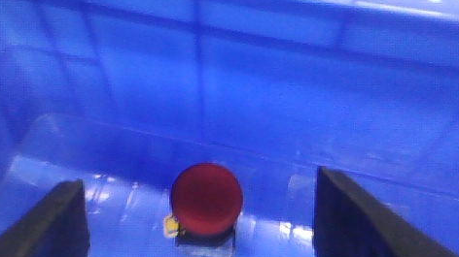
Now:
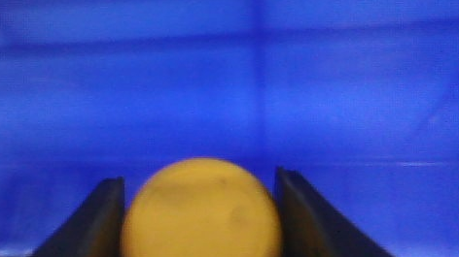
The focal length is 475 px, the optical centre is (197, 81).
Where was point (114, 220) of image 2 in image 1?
on the gripper
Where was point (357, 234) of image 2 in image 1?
on the gripper
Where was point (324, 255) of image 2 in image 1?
on the gripper
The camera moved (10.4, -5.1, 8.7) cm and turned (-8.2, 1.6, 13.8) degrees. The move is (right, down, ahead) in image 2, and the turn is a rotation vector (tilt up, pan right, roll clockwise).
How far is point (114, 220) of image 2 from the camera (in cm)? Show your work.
Same point in image 1: it moves with the camera, so can't triangulate
Depth by eye: about 9.9 cm
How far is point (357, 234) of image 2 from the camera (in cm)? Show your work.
Same point in image 1: it moves with the camera, so can't triangulate
Depth by eye: about 8.5 cm
